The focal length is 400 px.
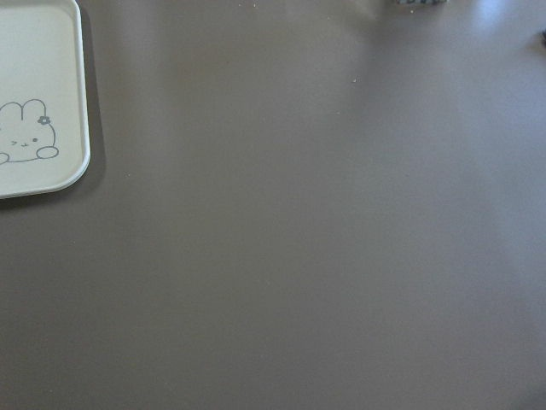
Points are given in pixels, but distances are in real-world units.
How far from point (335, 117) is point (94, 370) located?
308mm

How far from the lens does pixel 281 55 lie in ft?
1.371

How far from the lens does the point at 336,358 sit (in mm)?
322

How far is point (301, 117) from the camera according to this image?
0.395 meters

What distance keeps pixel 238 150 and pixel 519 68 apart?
0.337m

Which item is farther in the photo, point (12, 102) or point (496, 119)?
point (496, 119)

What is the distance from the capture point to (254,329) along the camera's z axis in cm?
32.3

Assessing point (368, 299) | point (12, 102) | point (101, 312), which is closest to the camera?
point (101, 312)

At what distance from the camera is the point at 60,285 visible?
12.48 inches

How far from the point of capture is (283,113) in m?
0.395

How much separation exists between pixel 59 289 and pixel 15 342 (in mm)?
48

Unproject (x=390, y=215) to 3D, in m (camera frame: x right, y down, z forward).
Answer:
(0.109, 0.008, 0.370)

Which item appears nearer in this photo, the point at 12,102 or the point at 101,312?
the point at 101,312

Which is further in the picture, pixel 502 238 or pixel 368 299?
pixel 502 238

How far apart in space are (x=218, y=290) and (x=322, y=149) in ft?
0.542

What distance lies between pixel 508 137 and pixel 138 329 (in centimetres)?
40.4

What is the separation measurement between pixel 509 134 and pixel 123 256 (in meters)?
0.401

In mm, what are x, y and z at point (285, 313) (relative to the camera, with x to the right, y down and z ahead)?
(10, 88, 330)

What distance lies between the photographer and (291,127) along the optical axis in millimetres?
390

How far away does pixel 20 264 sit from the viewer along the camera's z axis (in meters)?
0.319

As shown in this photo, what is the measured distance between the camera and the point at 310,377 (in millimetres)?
315

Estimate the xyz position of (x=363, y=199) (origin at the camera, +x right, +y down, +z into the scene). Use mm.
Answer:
(85, -7, 373)

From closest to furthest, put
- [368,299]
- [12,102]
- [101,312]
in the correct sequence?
[101,312] < [368,299] < [12,102]
